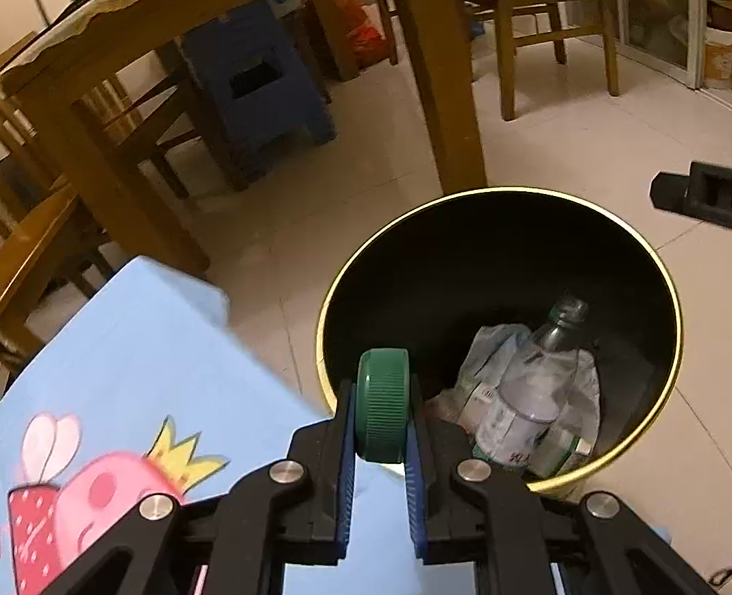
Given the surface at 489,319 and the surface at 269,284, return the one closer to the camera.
surface at 489,319
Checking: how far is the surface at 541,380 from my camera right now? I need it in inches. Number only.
14.1
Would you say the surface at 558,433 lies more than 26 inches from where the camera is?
No.
